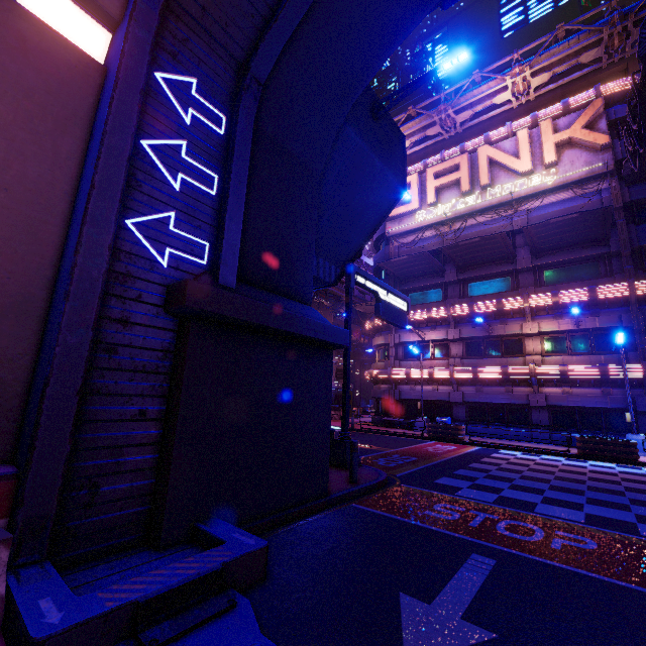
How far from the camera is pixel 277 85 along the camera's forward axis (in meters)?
7.53

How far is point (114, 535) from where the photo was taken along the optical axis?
14.6 feet

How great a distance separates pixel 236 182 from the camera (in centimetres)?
650

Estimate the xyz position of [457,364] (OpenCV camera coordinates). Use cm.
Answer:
(1006, 313, 2411)

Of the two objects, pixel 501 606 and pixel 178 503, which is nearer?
pixel 501 606

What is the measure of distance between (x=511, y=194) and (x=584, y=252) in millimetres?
6155

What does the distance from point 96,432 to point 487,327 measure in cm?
2299

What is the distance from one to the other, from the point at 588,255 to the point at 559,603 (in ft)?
75.4

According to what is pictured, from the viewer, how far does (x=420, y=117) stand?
25953 millimetres

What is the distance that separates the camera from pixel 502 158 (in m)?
23.5

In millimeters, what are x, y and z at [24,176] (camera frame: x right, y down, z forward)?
(-4188, -2062, 4535)

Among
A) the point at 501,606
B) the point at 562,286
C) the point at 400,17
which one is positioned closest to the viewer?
the point at 501,606

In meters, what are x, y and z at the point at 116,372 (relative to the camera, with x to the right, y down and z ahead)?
(-2.99, 0.72, 4.68)

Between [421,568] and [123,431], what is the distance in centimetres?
482

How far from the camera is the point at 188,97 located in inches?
241

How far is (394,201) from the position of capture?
13.4m

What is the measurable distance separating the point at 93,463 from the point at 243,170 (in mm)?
5759

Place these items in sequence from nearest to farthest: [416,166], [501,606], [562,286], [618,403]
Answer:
[501,606]
[618,403]
[562,286]
[416,166]

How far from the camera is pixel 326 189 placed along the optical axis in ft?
37.1

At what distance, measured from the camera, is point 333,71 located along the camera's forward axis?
26.7 ft

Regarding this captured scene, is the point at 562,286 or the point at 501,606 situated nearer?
the point at 501,606

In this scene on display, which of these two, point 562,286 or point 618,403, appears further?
point 562,286

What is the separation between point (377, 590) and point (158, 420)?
391cm
